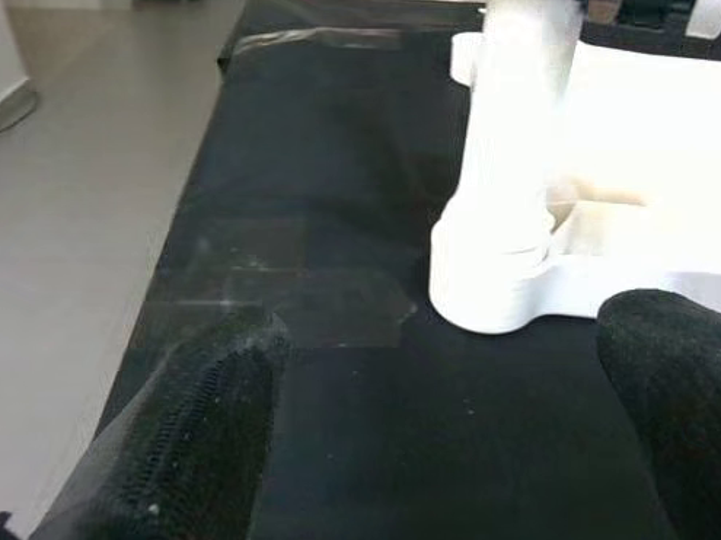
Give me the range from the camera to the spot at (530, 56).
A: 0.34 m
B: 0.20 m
B: 0.20 m
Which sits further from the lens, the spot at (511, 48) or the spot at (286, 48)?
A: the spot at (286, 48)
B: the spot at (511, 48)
A: the spot at (286, 48)
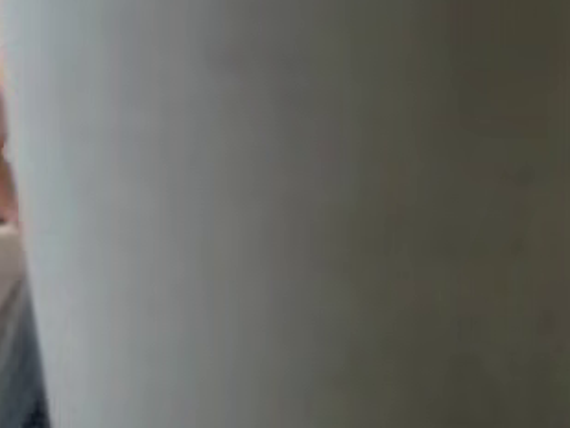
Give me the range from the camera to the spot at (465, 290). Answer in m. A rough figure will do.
0.06 m.
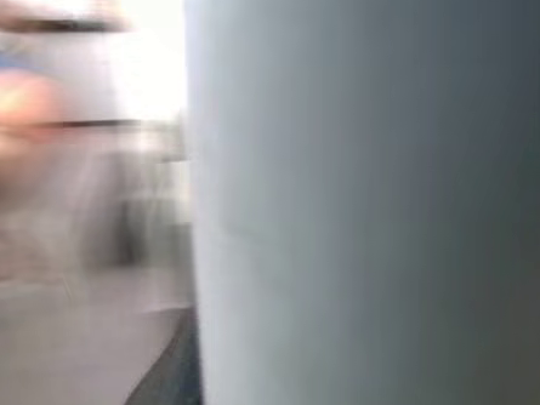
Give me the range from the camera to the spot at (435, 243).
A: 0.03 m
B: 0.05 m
B: 0.05 m
